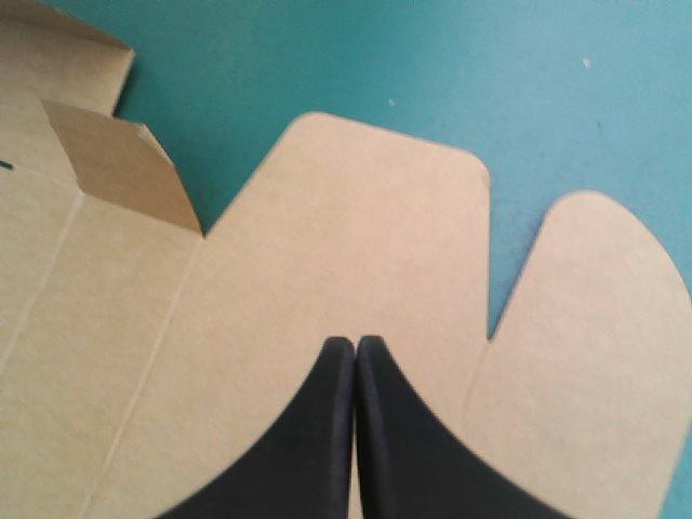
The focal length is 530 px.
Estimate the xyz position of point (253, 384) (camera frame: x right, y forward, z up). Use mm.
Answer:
(-53, 313, -88)

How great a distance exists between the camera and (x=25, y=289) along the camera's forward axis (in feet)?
1.17

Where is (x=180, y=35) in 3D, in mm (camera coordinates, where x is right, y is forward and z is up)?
(-114, 371, 137)

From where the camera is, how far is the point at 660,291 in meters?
0.28

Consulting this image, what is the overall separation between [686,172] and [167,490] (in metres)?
0.34

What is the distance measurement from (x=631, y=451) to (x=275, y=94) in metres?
0.28

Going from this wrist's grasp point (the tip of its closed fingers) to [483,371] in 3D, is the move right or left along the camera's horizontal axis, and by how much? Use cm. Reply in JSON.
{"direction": "right", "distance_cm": 7.3}

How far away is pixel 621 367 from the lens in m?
0.28

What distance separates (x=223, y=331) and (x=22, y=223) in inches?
6.56

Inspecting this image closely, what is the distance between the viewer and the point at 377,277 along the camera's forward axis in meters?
0.31

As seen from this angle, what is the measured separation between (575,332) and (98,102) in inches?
13.22

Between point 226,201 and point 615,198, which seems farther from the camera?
point 226,201

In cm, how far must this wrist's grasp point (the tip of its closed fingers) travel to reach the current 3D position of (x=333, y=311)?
19.0

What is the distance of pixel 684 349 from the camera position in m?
0.27

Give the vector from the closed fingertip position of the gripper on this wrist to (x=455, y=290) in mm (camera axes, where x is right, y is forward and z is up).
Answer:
(61, 177, 1)

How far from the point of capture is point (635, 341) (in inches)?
10.84

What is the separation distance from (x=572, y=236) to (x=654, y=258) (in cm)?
4.1

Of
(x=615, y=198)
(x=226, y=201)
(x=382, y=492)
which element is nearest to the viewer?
(x=382, y=492)

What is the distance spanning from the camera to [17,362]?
13.73 inches

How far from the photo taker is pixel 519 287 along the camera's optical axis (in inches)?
11.52

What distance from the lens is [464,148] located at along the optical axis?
0.31 m

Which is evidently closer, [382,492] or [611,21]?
[382,492]

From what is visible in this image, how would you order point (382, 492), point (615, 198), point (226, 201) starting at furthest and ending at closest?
point (226, 201) → point (615, 198) → point (382, 492)

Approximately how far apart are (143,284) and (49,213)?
0.09 meters

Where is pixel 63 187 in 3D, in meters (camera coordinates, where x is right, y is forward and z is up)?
(-0.191, 0.366, 0.032)

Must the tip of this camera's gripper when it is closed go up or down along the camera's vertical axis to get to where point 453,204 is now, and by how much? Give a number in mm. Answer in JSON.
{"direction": "up", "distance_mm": 49}
